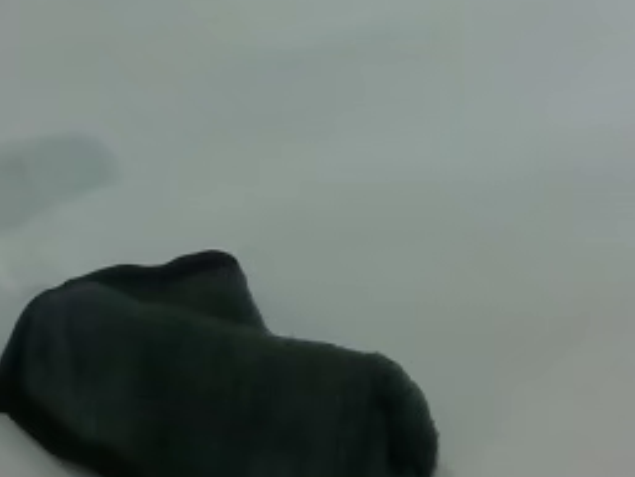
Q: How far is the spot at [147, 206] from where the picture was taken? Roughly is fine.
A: 54 cm
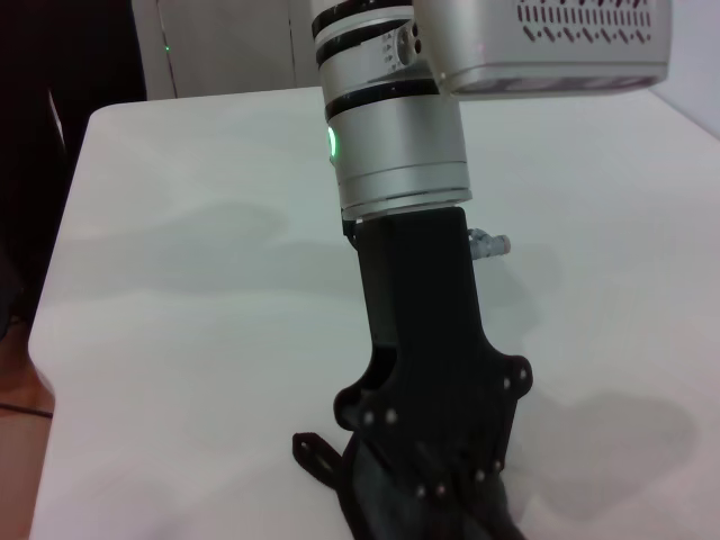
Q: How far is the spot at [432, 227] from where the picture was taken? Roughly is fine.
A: 28 cm
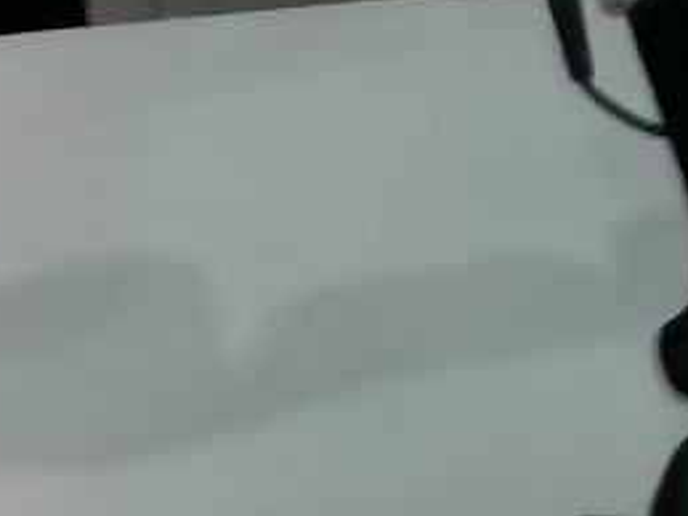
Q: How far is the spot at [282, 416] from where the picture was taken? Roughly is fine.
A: 50 cm
